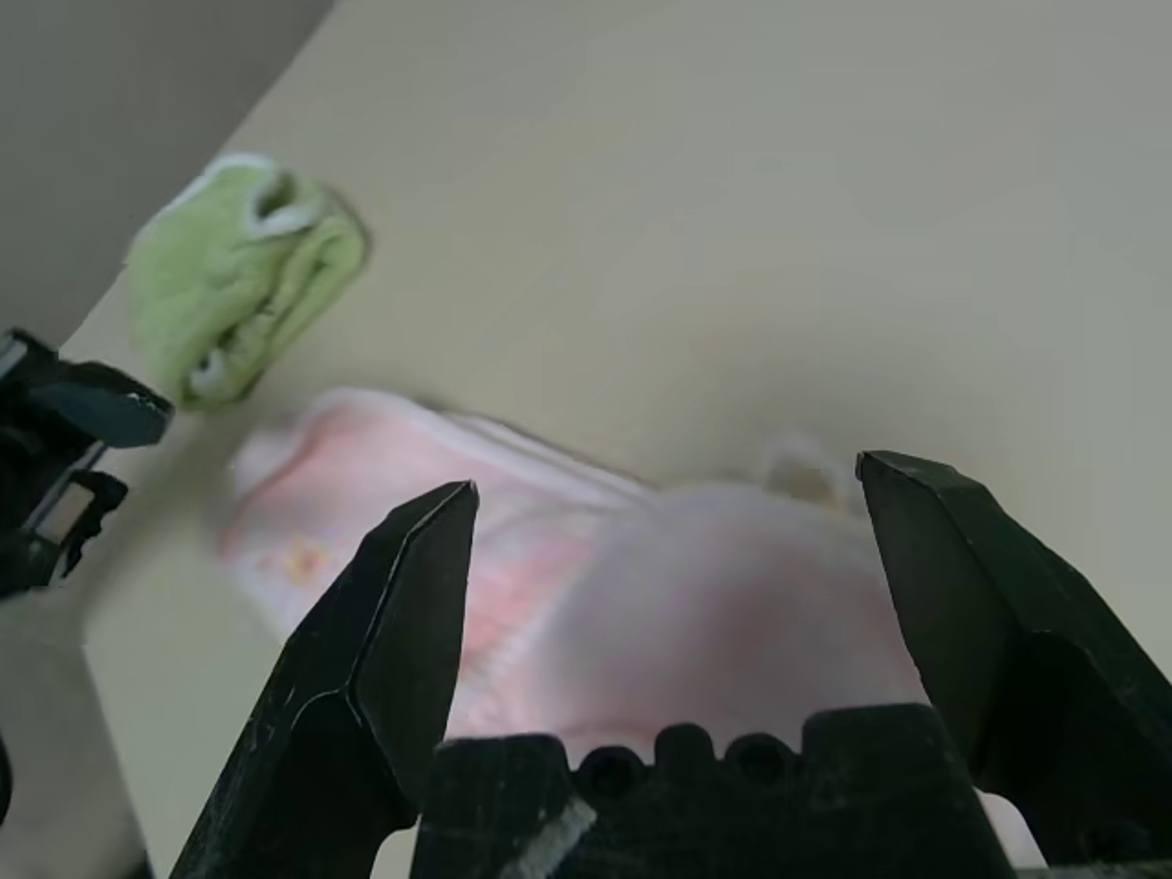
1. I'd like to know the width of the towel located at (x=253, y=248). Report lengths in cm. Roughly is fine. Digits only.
14
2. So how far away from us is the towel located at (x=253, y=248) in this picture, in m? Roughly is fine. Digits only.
0.41
